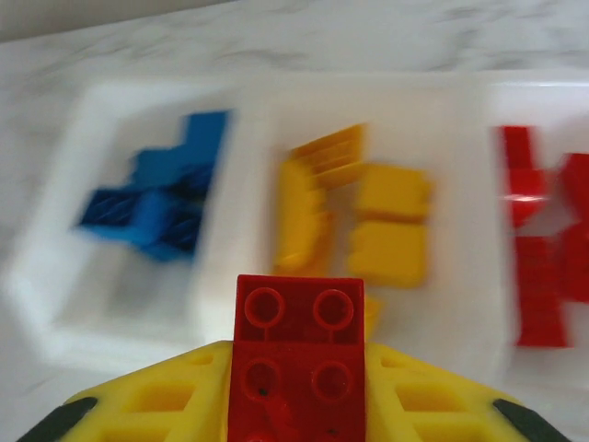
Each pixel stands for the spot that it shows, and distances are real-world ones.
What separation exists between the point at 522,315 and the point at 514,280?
2.0 cm

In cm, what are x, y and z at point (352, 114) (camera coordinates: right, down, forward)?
(3.7, -6.9, 22.8)

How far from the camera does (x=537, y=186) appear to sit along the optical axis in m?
0.20

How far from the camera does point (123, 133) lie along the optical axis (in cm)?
26.0

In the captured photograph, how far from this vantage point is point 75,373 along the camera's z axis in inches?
9.74

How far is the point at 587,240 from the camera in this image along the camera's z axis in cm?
20.3

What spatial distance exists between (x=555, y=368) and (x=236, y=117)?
0.23 metres

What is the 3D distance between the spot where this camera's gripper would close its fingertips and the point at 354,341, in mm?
18

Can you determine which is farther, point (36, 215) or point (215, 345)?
point (36, 215)

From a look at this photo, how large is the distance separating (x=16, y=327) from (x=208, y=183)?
186 millimetres

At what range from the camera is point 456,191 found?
0.627ft

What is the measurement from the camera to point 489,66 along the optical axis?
29.3cm

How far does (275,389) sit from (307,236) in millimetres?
135

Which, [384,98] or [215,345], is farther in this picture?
[384,98]

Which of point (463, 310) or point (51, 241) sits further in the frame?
point (51, 241)

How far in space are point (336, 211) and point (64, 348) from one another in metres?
0.19

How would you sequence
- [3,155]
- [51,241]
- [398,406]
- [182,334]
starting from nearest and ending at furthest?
[398,406] < [51,241] < [182,334] < [3,155]

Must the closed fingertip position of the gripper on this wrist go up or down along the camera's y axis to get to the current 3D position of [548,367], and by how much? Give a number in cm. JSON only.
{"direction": "down", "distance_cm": 4.7}

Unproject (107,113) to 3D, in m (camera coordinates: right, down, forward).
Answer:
(-0.126, -0.074, 0.243)

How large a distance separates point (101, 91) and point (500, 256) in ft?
0.82

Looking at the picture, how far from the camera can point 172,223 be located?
23.0 centimetres

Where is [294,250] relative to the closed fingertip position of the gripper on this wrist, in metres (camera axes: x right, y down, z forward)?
(-0.001, -0.021, 0.117)

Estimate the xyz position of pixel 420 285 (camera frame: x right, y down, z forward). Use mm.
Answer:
(75, 37, 216)

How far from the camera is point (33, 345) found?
10.21 inches

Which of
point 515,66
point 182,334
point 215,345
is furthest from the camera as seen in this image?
point 515,66

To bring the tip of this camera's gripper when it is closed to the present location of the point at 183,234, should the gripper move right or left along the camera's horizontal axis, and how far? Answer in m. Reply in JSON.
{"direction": "left", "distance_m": 0.069}

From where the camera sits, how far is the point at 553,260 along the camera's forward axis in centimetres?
21.2
